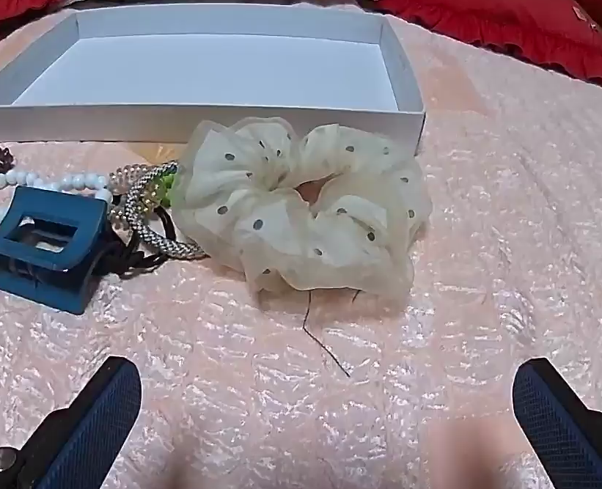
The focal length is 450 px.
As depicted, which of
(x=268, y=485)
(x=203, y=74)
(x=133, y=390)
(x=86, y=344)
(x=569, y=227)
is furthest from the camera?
(x=203, y=74)

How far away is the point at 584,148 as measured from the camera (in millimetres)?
326

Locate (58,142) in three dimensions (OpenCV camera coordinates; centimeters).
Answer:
(-17.3, -7.1, 28.3)

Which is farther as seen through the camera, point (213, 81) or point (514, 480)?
point (213, 81)

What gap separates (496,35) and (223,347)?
1.573 ft

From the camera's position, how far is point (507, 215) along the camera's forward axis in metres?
0.25

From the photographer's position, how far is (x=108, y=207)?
222mm

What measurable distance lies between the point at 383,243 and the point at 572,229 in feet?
0.48

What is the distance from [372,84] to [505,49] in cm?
22.7

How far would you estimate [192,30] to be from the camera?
420 mm

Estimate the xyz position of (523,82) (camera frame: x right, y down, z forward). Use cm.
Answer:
(23.0, -16.8, 40.7)

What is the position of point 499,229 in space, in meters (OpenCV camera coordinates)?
(0.116, -0.008, 0.246)

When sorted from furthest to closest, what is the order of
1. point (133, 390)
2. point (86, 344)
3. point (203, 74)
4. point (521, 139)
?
point (203, 74) > point (521, 139) > point (86, 344) > point (133, 390)

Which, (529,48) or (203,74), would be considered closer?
(203,74)

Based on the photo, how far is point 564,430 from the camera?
76 mm

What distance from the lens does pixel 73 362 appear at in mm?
173

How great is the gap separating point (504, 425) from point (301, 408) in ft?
0.28

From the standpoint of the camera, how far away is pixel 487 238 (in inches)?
9.43

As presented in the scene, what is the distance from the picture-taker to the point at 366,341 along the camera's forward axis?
19.1cm

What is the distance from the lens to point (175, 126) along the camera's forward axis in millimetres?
275

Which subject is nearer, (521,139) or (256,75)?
(521,139)

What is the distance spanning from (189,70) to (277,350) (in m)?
0.27

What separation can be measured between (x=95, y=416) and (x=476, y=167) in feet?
0.90
